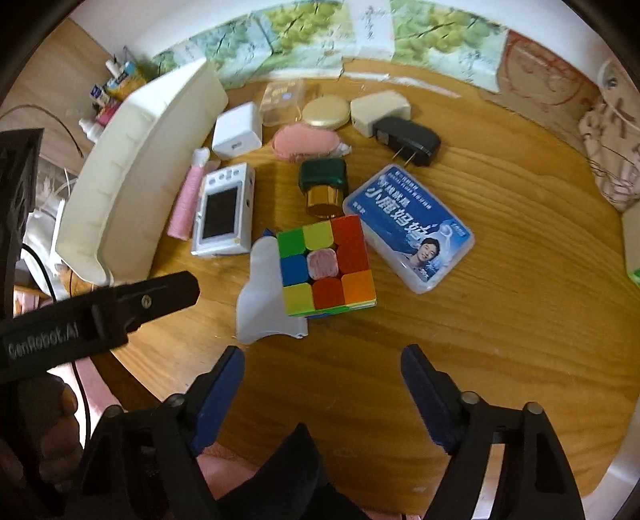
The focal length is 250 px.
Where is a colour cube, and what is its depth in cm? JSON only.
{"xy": [326, 266], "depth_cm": 14.7}
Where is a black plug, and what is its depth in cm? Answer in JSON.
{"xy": [408, 142], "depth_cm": 18.2}
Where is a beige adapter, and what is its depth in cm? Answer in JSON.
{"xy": [380, 110], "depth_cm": 19.3}
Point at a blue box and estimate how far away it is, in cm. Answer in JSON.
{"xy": [408, 226], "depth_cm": 16.1}
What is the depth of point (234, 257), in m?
0.223
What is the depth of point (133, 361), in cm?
23.6
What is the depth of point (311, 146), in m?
0.210
